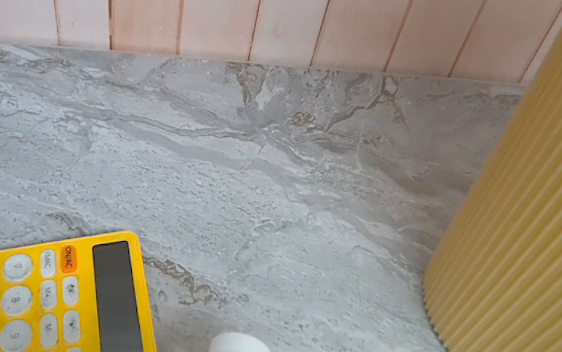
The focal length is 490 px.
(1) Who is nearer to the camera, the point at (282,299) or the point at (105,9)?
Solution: point at (282,299)
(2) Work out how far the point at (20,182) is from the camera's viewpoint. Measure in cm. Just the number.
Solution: 30.2
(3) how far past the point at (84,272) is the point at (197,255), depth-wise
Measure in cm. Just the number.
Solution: 4.4
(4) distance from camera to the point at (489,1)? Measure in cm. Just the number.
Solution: 48.8
